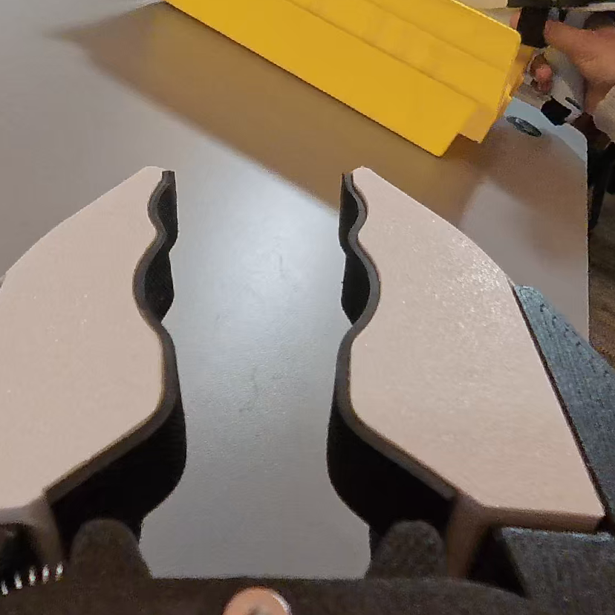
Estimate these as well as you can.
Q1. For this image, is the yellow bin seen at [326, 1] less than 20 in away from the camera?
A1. yep

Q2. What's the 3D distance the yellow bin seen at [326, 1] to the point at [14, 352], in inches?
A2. Somewhere around 15.5 in.

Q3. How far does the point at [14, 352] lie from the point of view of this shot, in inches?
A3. About 3.2 in from the camera.

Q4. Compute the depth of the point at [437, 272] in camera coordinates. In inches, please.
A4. Roughly 3.8 in from the viewpoint.

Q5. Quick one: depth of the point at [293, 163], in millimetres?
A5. 357 mm from the camera.

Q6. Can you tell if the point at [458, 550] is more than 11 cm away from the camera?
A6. nope

